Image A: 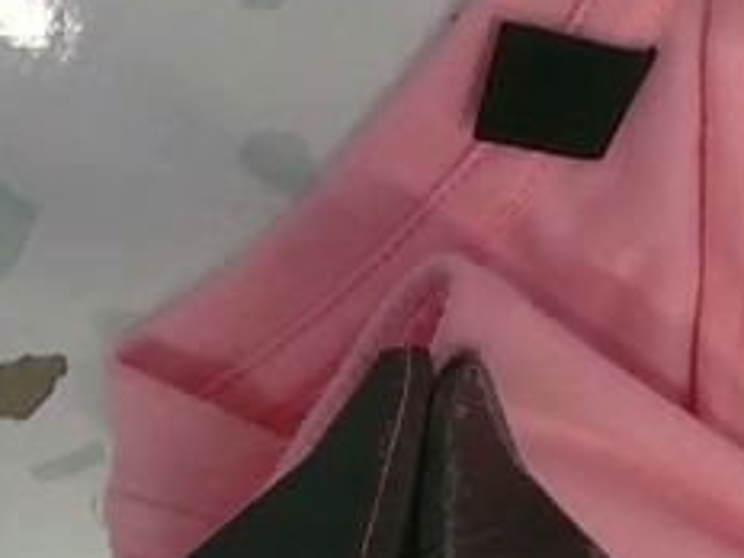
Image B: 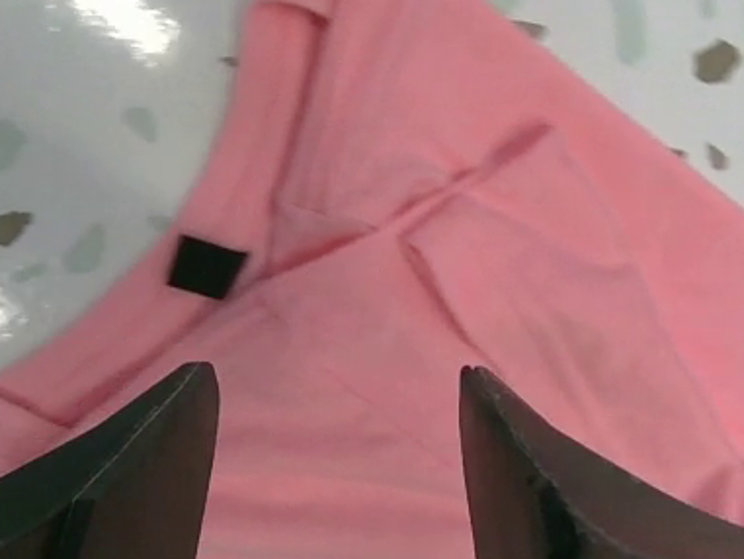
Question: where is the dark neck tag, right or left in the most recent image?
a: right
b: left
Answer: b

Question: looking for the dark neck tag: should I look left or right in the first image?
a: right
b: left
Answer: a

